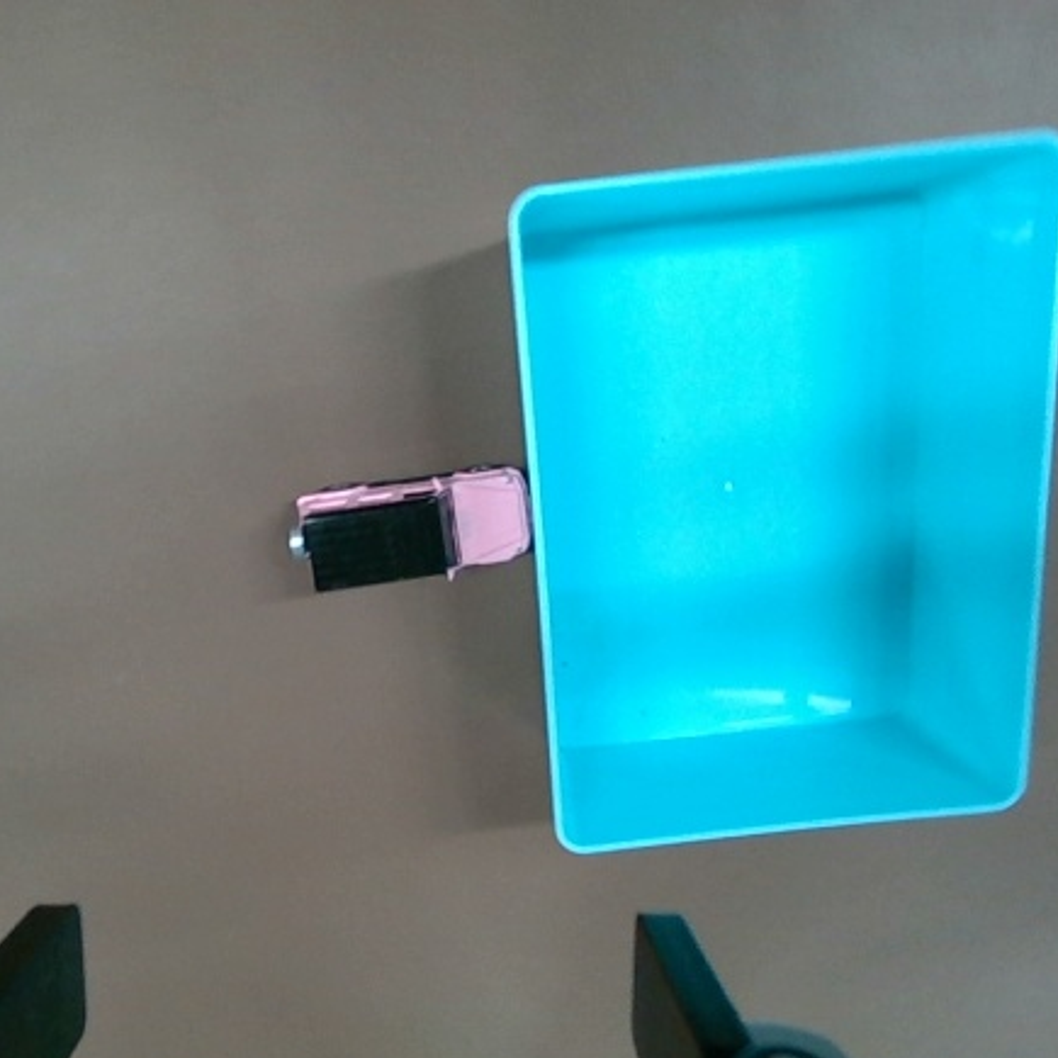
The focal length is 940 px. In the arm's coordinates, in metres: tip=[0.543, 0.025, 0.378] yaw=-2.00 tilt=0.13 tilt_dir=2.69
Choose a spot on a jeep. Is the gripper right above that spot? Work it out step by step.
Jeep: at (404, 533)
Going straight down, the gripper lands at: (403, 539)
Error right in the picture ≈ 0.000 m
Error up in the picture ≈ 0.003 m
Picture right, in the arm's axes = (cos(yaw), sin(yaw)) = (cos(-2.00), sin(-2.00)) = (-0.416, -0.909)
Picture up, in the arm's axes = (-sin(yaw), cos(yaw)) = (0.909, -0.416)
Move = error right · picture right + error up · picture up = 0.000 · (-0.416, -0.909) + 0.003 · (0.909, -0.416) = (0.003, -0.001) m
Target = tip + move = (0.543, 0.025) + (0.003, -0.001) = (0.546, 0.024) m
Distance to move = √(0.003² + (-0.001)²) = 0.003 m
Lined up (within 0.02 m)? 0.003 < 0.02, so yes
